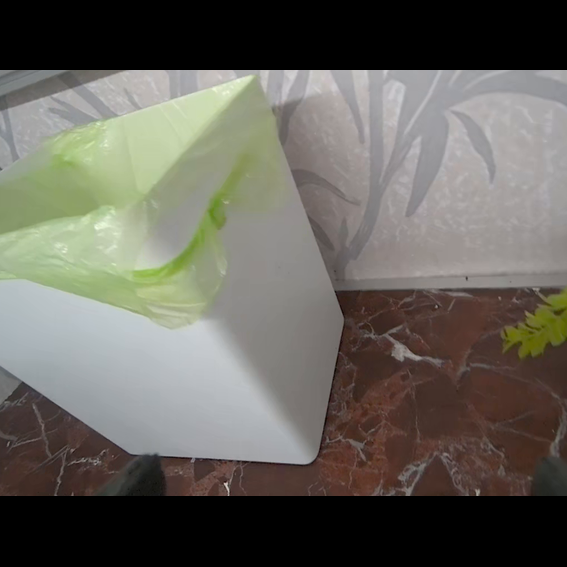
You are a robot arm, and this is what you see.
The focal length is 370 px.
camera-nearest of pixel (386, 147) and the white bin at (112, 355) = the white bin at (112, 355)
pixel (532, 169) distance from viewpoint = 38.9 cm
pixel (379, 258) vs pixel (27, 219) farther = pixel (379, 258)
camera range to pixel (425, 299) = 49.9 cm
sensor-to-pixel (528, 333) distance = 29.3 cm
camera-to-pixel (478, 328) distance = 43.4 cm
